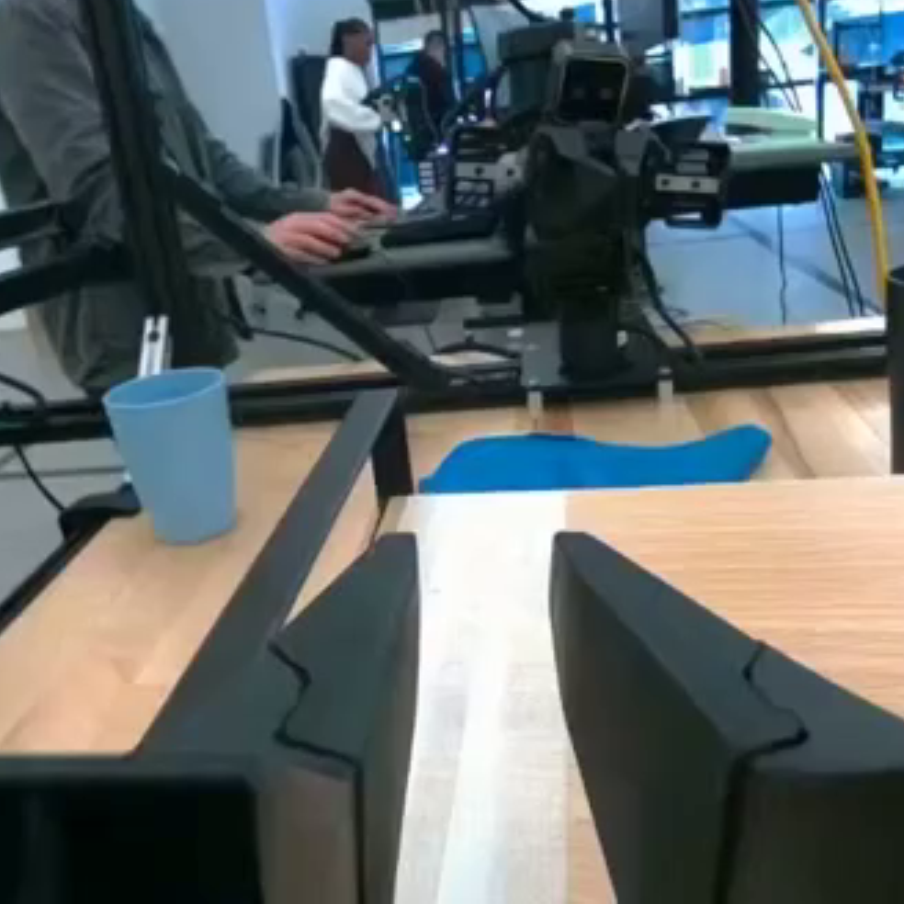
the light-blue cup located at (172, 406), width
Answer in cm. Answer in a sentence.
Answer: The physical width of the light-blue cup located at (172, 406) comes out to 6.8 cm.
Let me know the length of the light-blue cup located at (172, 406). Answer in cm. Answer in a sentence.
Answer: The overall length of the light-blue cup located at (172, 406) works out to 11.8 cm.
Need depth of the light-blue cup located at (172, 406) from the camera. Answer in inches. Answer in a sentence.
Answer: The camera sees the light-blue cup located at (172, 406) at a depth of 21.8 in.
